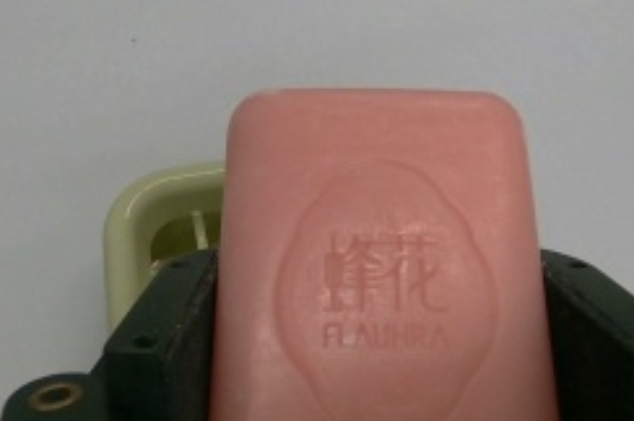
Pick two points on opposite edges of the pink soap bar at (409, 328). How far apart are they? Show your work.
True size: about 4.8 cm
Endpoints: (216, 328), (546, 328)
Size in the image = 546 - 216 = 330 px
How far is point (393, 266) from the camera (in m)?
0.08
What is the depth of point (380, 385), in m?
0.08
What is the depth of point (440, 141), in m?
0.09
